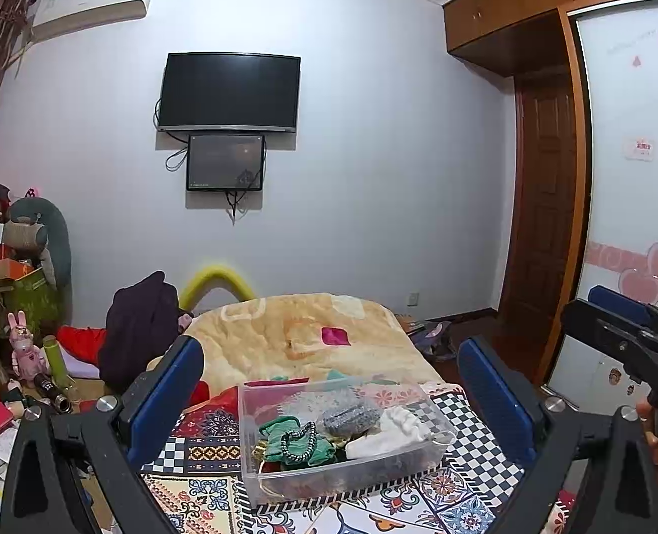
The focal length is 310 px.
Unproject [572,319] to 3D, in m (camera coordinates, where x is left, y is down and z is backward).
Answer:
(-0.117, 0.027, -0.113)

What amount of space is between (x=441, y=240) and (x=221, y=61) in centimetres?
178.9

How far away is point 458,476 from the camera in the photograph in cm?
32.1

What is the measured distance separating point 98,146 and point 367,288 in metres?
1.824

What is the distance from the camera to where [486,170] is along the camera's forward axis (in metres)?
2.044

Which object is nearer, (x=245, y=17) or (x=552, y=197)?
(x=245, y=17)

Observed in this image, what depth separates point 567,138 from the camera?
59.61 inches

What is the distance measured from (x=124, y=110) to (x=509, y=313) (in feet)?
9.949

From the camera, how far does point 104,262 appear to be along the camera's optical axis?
1390mm

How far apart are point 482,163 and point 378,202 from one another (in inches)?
37.44

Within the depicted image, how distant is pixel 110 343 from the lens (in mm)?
743

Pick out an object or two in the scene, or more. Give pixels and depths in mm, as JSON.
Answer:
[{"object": "white cloth", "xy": [394, 431], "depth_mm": 326}, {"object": "yellow blanket", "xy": [311, 338], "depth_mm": 898}, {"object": "grey glittery pouch", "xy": [350, 421], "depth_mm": 348}]

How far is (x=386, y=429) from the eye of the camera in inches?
13.20

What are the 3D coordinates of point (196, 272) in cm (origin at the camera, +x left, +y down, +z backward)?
(72.7, 3.6, -158.6)

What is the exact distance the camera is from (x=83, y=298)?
1.381m

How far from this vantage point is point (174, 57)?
1.178m

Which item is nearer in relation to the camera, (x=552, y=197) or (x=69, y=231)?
(x=69, y=231)
